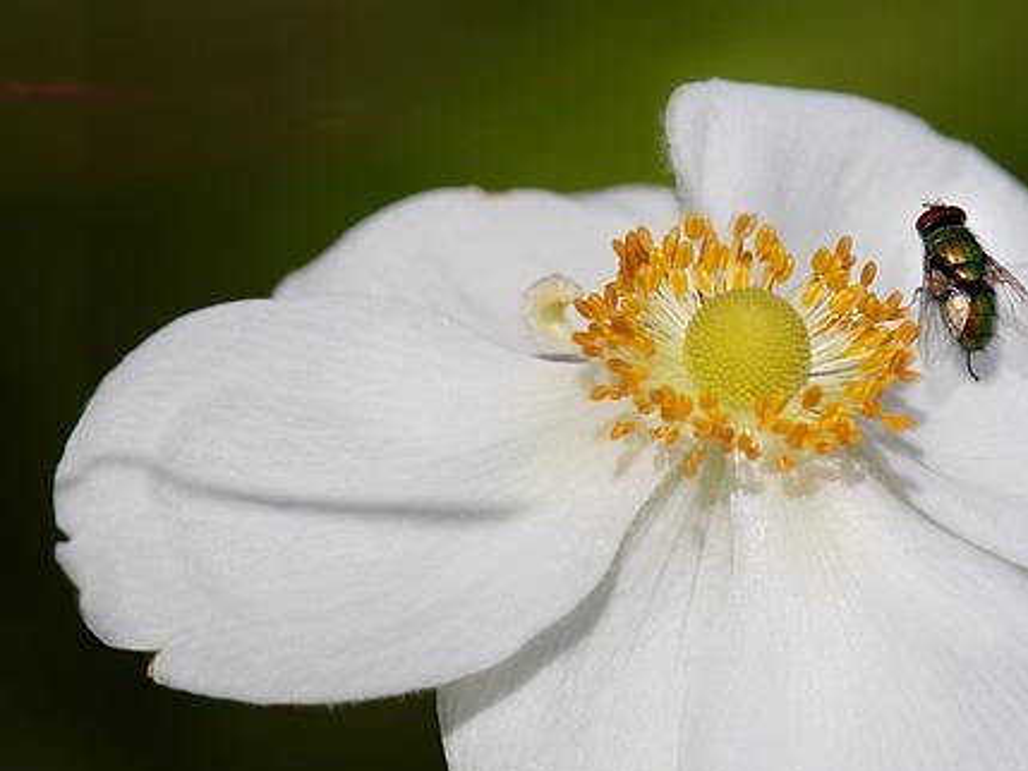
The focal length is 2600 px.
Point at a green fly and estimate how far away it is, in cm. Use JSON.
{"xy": [971, 288], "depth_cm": 13.3}
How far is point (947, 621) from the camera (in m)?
0.127
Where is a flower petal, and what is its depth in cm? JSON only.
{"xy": [334, 501], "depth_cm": 12.4}
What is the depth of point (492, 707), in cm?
12.4
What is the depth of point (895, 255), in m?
0.148
